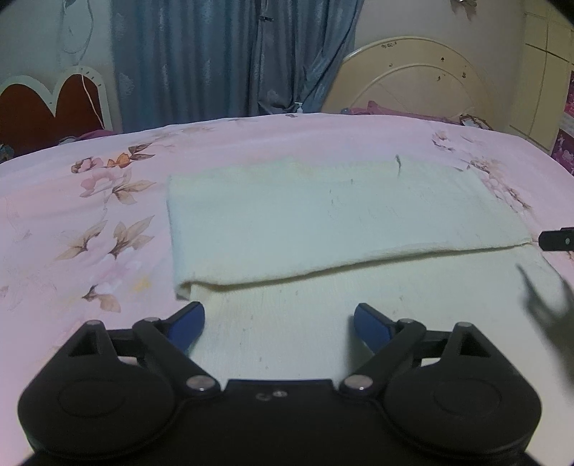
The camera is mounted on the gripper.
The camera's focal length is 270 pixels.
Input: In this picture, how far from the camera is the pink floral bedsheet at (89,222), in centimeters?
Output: About 20.8 cm.
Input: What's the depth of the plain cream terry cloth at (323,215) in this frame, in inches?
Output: About 8.9 in.
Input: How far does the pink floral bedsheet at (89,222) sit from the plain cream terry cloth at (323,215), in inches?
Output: About 8.7 in.
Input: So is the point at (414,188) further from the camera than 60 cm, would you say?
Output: No.
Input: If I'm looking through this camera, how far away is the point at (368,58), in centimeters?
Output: About 126.7 cm.
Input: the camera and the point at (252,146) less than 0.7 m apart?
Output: Yes.
